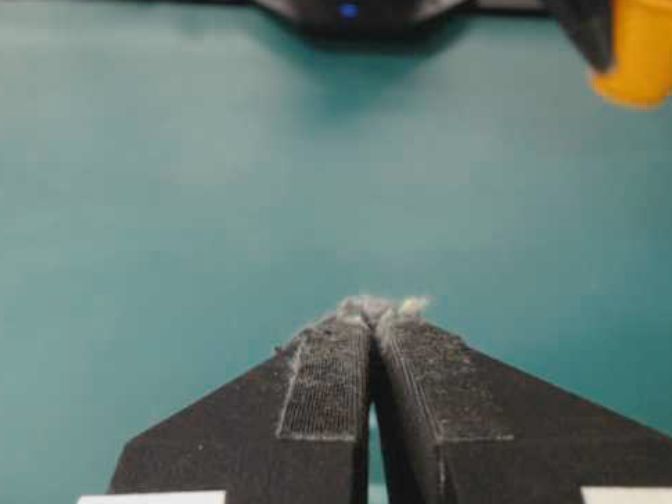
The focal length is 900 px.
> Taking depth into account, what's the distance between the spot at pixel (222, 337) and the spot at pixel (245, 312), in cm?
2.2 centimeters
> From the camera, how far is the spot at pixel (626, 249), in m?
0.547 meters
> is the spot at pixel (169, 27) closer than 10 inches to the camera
no
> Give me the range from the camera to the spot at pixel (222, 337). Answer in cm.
48.7 centimeters
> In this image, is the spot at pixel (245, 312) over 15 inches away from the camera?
yes
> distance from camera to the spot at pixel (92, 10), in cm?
73.1 centimeters
